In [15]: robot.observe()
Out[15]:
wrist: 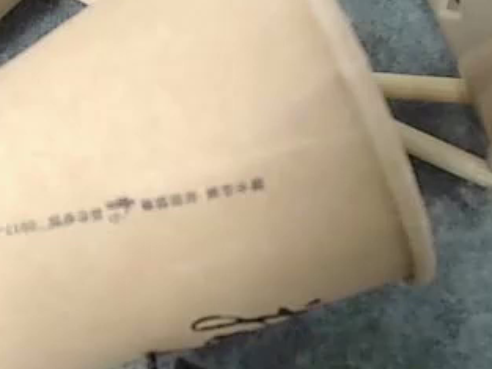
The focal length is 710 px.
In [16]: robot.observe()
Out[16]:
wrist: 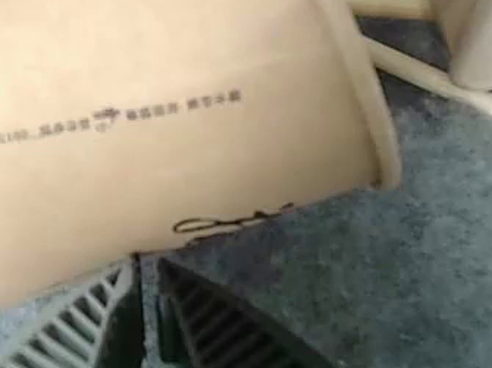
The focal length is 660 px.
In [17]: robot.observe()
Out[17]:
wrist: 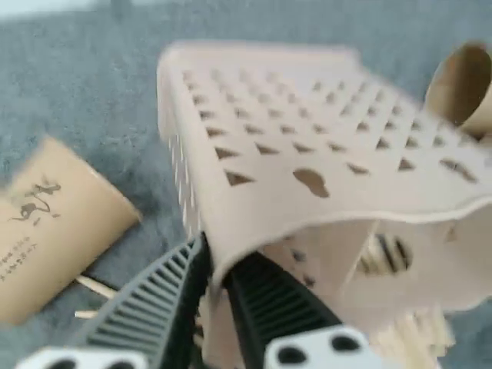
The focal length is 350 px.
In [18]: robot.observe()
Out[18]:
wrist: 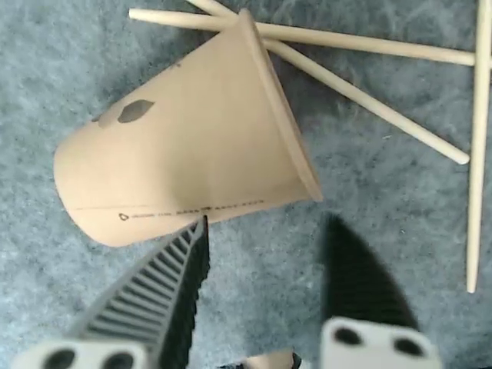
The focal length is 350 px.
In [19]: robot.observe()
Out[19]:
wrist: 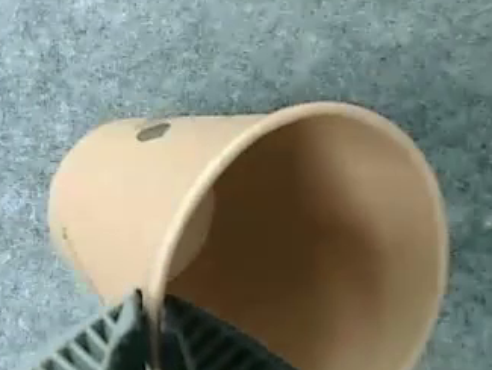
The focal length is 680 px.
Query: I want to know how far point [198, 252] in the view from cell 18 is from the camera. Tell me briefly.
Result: Somewhere near 4.5 in.
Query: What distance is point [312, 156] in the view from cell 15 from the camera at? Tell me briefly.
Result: Maybe 3.7 in.
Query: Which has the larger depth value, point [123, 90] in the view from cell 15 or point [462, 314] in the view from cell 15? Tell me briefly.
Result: That's point [462, 314] in the view from cell 15.
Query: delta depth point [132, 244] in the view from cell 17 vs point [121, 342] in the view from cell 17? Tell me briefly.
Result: Just about 6.1 in.
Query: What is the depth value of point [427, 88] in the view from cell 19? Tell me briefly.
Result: Roughly 8.0 in.
